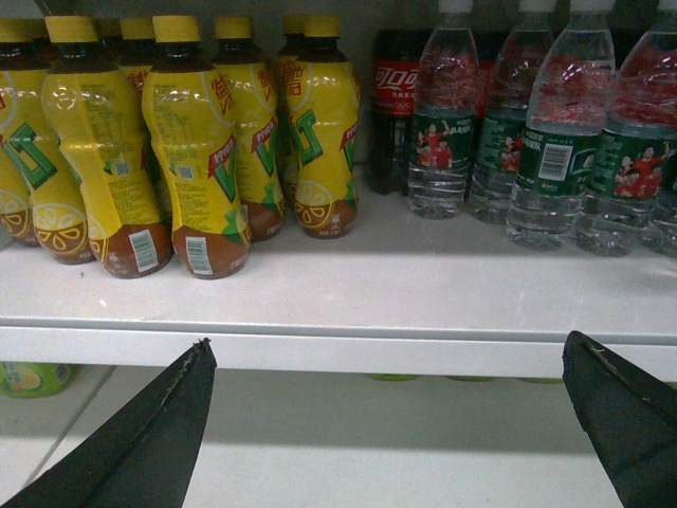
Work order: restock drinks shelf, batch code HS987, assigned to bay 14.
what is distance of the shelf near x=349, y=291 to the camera 36.3 centimetres
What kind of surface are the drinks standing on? They are standing on a white shelf.
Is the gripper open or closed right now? The gripper is open, with its two dark fingers spread wide apart.
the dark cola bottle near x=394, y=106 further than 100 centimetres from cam No
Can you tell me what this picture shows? It shows a white shelf holding yellow-labelled bottles with yellow caps on the left and clear water bottles with green labels on the right, with dark bottles with red labels behind them and a gripper's two dark fingers in the foreground.
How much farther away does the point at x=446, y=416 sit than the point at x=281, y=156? 12.0 centimetres
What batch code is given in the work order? HS987
